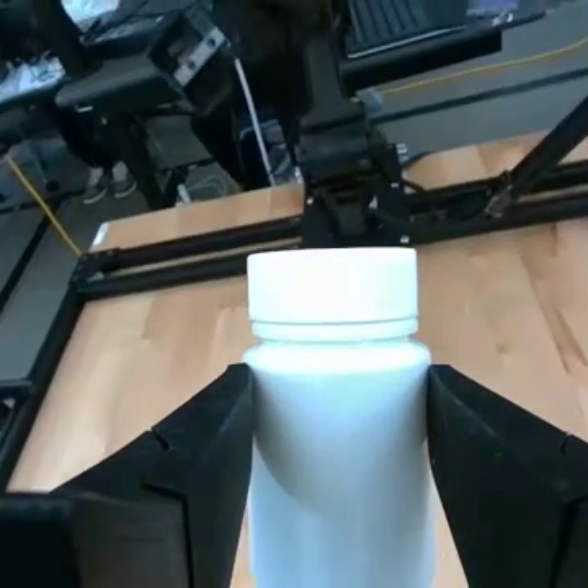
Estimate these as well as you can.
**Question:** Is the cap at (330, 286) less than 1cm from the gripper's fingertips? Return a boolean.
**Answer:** False

